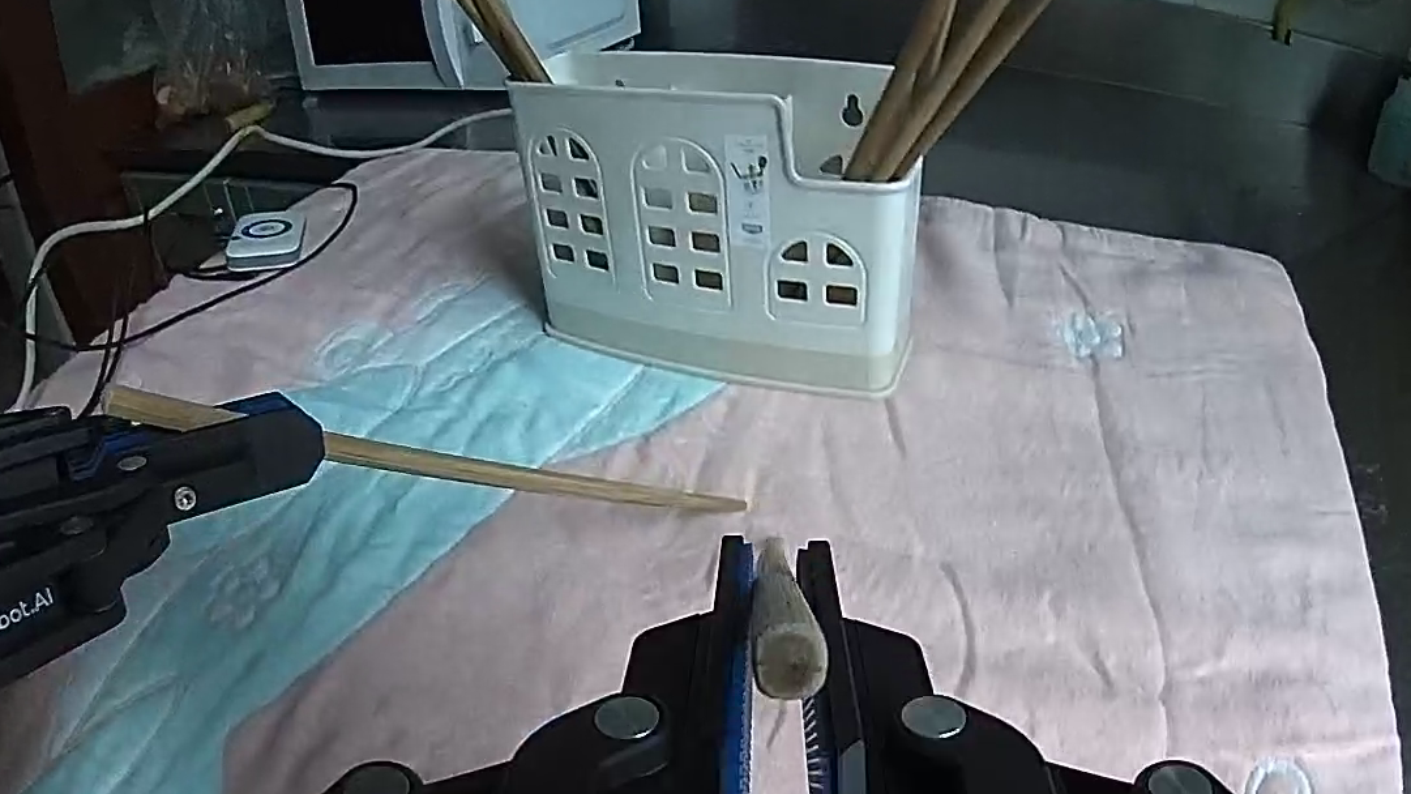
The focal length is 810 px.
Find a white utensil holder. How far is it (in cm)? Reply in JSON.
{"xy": [697, 237], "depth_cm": 36.0}
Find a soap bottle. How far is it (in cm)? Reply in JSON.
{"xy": [1407, 112], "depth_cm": 65.5}
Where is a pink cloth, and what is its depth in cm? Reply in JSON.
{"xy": [1095, 496], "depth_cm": 31.6}
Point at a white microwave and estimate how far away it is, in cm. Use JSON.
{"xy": [371, 18], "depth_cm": 90.1}
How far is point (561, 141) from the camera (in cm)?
35.8
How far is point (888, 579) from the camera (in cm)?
28.9
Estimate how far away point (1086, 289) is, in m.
0.46
